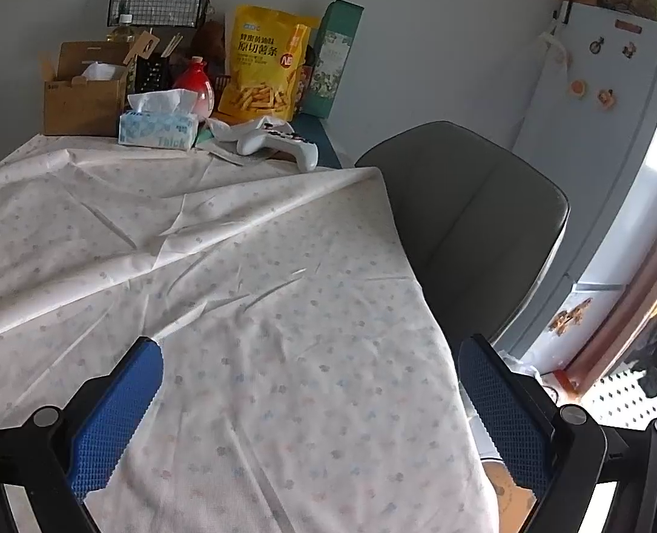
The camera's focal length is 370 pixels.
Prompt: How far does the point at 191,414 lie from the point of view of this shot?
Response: 26.8 centimeters

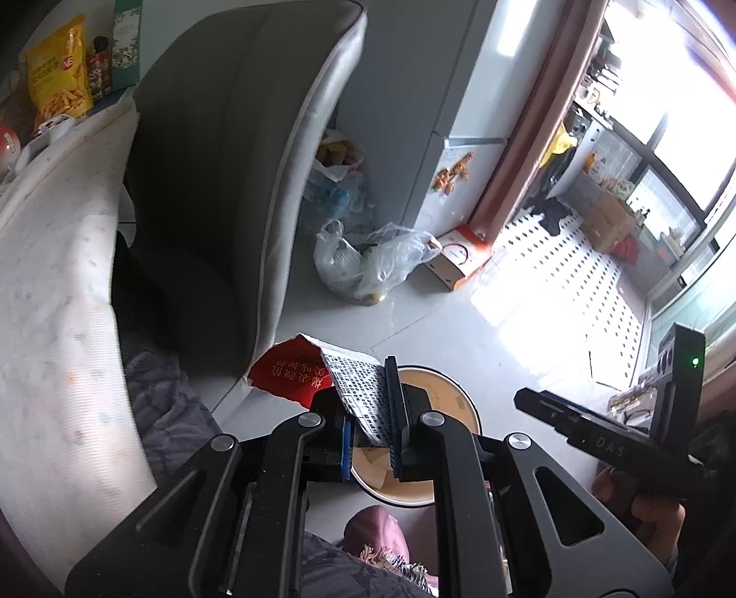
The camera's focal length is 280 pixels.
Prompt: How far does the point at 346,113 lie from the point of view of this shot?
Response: 95.5 centimeters

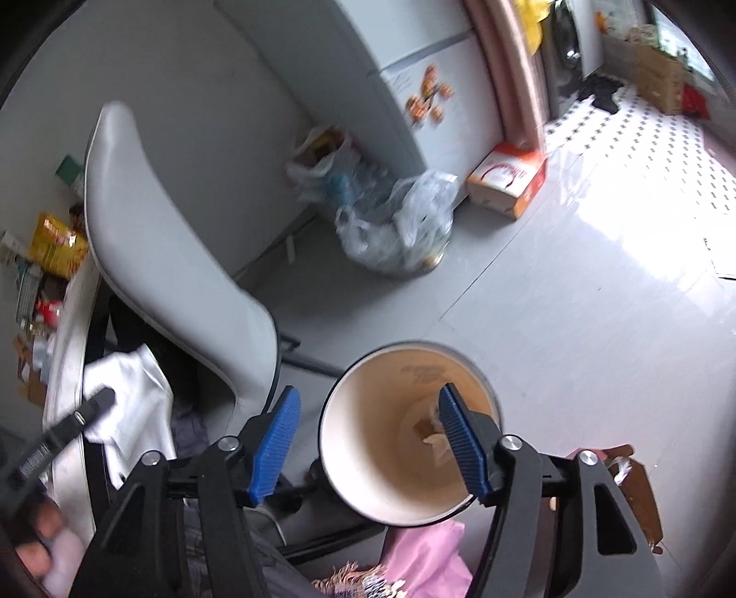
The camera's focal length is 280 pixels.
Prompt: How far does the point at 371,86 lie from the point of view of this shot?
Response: 55.6 centimeters

